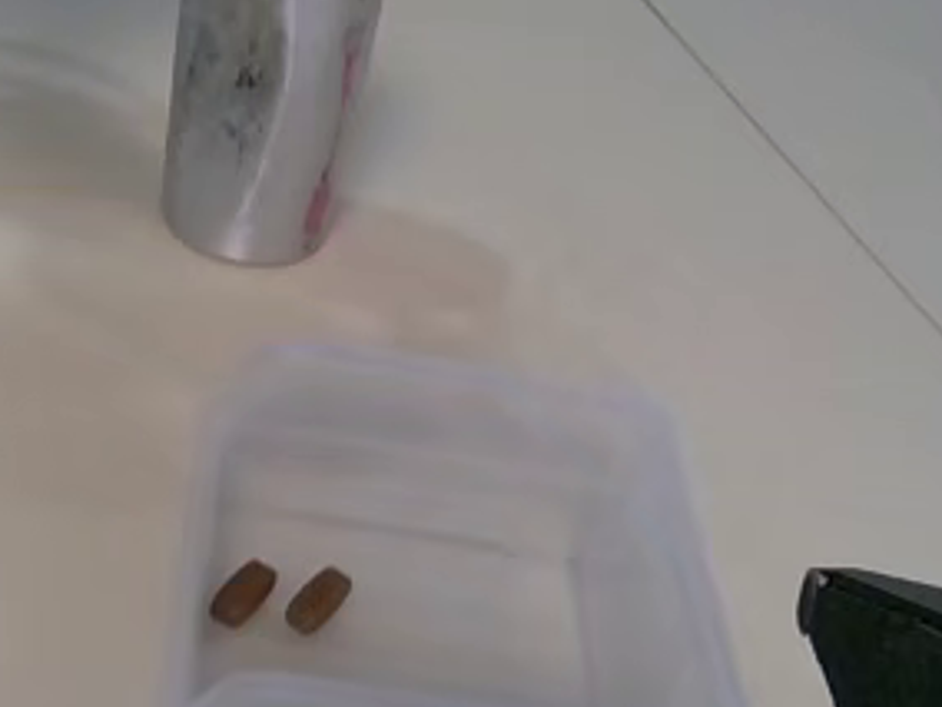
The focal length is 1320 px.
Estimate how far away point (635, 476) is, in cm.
36.4
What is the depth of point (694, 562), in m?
0.323
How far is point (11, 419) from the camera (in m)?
0.343
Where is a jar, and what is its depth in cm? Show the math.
Location: (273, 54)
Edge pixels: (178, 31), (365, 62)
Size in pixels = sqrt((365 - 178)^2 + (62 - 31)^2) = 190 px
Real size ≈ 5.6 cm
Depth = focal length * real size / size in pixels = 1320 * 5.6 / 190 = 38.9 cm
